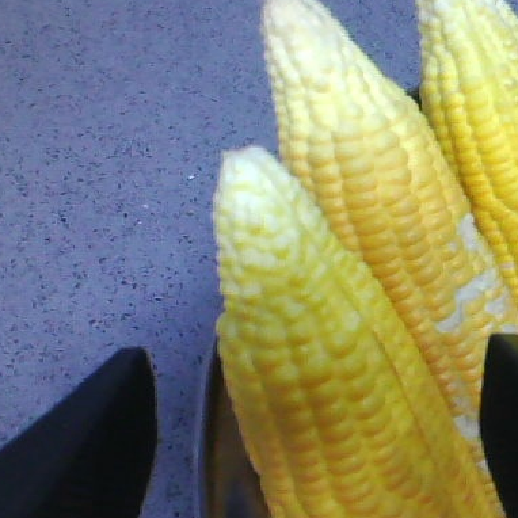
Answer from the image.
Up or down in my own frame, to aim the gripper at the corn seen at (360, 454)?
Move down.
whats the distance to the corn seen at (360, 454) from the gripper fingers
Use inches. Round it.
Close to 1 inch.
